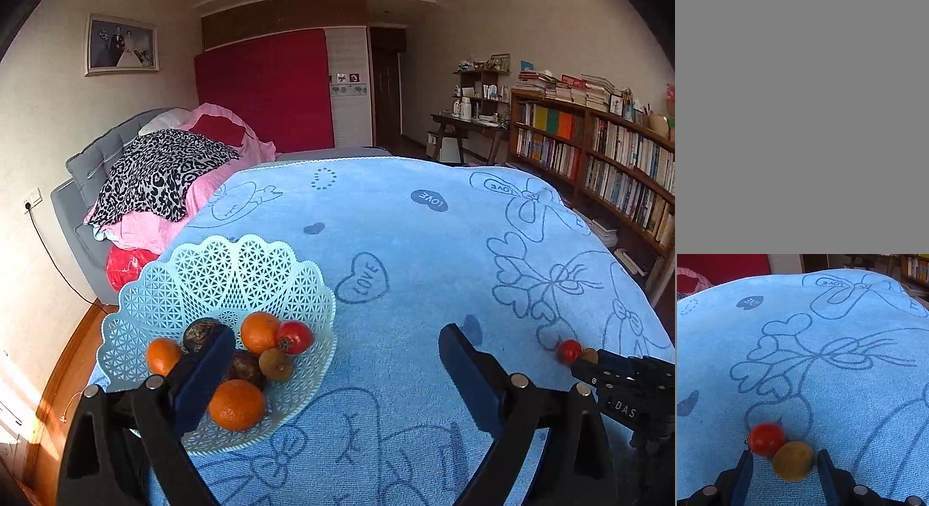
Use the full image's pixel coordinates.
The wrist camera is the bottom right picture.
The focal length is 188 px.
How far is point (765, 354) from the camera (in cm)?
22.1
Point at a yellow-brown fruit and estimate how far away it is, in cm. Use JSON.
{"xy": [793, 461], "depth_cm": 10.8}
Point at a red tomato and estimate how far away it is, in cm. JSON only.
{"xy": [767, 439], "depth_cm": 12.8}
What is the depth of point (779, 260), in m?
2.68
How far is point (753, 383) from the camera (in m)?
0.19
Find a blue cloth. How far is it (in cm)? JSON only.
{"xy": [848, 394], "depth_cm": 16.3}
